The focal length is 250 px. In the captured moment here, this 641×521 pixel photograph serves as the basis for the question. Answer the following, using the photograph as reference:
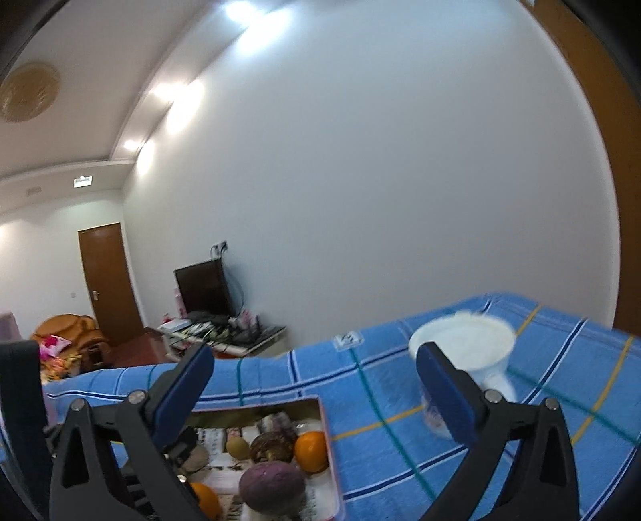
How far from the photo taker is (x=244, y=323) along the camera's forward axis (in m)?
1.586

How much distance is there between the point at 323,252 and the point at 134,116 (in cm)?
275.1

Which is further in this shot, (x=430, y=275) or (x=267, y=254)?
(x=267, y=254)

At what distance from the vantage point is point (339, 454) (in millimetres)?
191

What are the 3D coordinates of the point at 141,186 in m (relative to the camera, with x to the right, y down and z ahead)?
(-2.398, -1.236, 2.660)

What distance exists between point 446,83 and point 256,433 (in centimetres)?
131.2

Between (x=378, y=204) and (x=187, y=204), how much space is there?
174.9 centimetres

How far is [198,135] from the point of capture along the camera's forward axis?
1711 mm

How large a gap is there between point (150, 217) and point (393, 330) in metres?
3.275

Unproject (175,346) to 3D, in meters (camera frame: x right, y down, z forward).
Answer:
(-1.348, 0.698, 2.079)

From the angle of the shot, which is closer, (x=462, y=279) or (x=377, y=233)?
(x=462, y=279)

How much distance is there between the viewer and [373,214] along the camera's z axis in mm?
1104

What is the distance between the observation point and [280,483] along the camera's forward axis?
0.413 ft

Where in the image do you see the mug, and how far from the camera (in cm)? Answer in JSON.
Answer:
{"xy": [468, 352], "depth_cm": 16.2}

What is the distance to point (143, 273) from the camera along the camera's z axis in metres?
3.122

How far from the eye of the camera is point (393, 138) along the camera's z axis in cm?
94.6

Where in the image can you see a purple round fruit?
[272, 487]

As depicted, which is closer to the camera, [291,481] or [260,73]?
[291,481]

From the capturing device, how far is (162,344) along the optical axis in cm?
303.9
